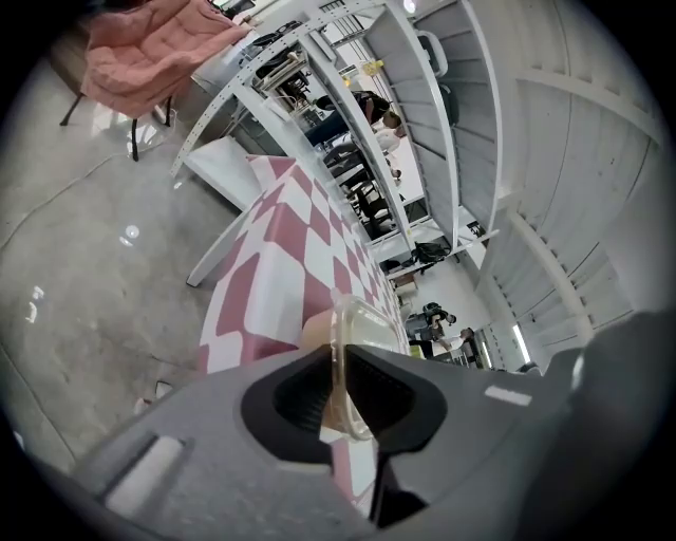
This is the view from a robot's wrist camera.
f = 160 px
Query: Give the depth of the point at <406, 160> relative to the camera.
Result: roughly 4.331 m
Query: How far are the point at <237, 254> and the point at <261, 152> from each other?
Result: roughly 1.599 m
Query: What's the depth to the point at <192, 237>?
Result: roughly 0.755 m
